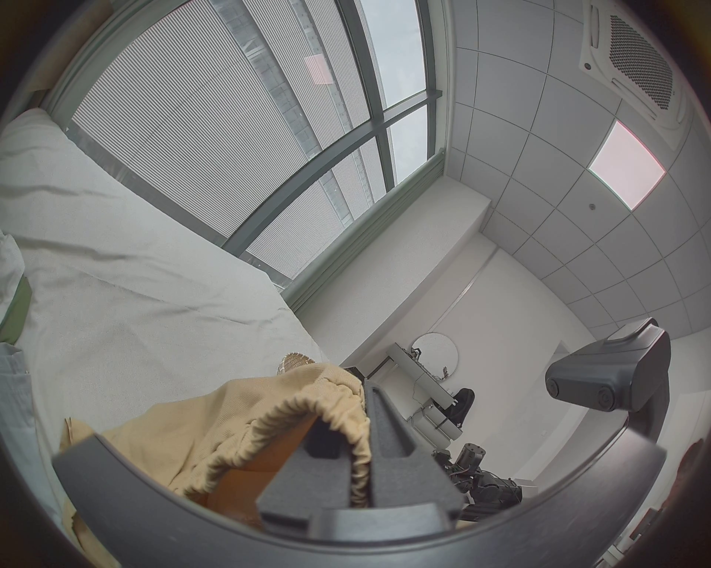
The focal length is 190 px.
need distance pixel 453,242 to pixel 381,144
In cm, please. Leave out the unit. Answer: 132.2
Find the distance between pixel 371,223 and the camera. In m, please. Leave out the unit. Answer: 2.022
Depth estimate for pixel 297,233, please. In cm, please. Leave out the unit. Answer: 161.5
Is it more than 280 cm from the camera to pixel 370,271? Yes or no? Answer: No.
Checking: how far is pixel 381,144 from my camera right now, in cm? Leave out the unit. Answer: 154.4
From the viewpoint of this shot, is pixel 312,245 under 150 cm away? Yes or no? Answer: No.
